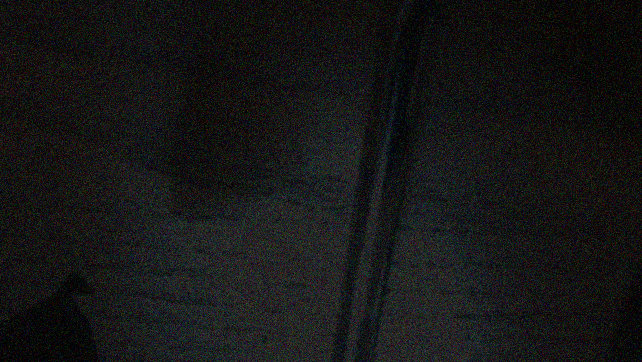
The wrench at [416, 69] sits 10.3 cm from the camera.
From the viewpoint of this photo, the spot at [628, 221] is 10.7 cm away.
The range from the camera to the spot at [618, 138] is 10.1 cm.
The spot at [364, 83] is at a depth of 10.5 cm.
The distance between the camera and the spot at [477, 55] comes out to 10.0 cm.
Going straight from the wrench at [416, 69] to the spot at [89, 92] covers 5.6 cm.
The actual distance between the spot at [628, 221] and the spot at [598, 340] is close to 2.5 cm.
